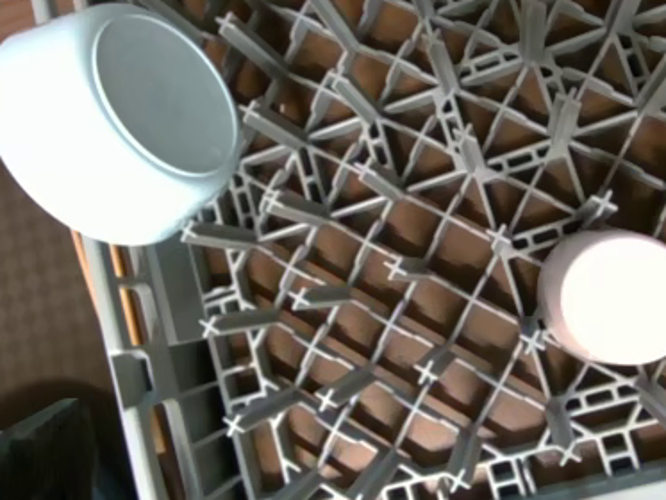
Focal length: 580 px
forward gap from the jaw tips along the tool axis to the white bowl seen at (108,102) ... 16.8 cm.
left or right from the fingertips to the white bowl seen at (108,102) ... Left.
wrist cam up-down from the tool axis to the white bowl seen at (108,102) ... Up: 2.1 cm.
